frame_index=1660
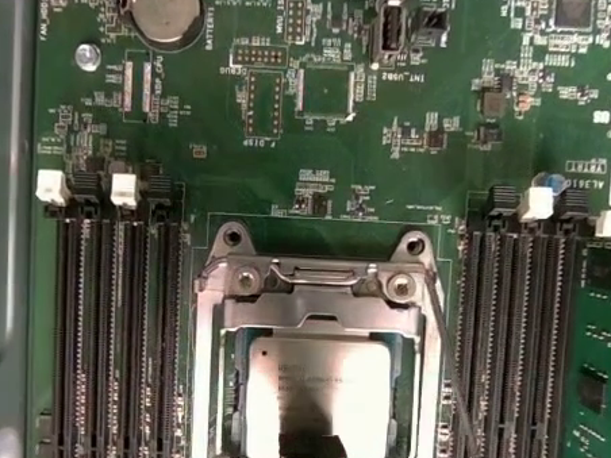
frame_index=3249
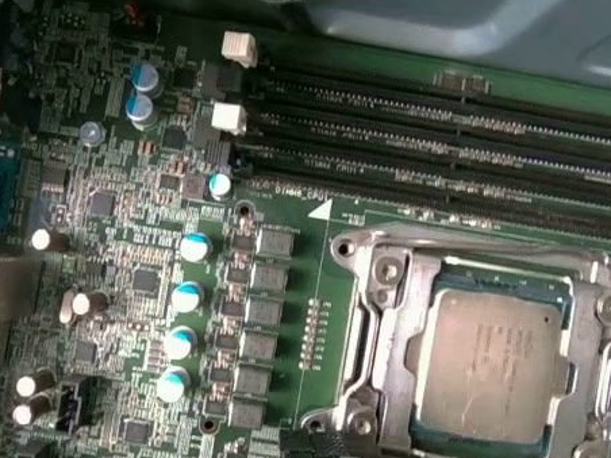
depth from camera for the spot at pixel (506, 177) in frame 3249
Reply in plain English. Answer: 16.7 centimetres.
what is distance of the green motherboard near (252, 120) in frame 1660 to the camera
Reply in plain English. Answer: The green motherboard near (252, 120) in frame 1660 sits about 16.3 centimetres away.
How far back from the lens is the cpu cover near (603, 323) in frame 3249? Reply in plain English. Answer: Around 16.3 centimetres.
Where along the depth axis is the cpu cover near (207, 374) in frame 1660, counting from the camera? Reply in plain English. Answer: Maybe 16.2 centimetres.
